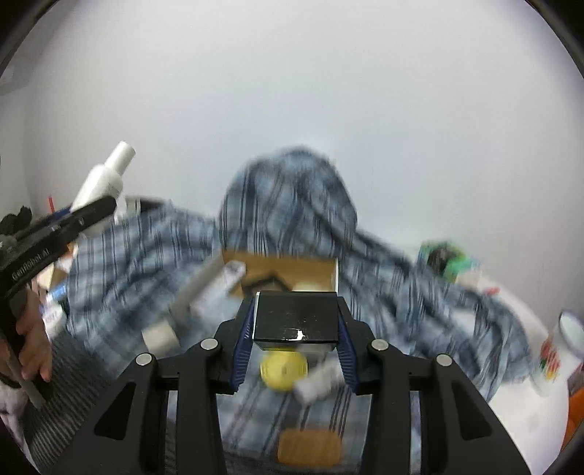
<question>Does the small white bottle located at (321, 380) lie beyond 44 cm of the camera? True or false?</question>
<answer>False</answer>
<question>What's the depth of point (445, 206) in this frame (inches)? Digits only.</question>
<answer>17.7</answer>
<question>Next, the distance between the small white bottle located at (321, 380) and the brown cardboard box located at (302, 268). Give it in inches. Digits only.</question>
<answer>9.1</answer>
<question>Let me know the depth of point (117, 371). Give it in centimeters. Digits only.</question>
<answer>21.3</answer>
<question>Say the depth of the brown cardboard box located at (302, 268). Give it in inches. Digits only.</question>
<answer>16.5</answer>
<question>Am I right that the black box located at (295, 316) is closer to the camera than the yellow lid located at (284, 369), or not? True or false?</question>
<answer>True</answer>
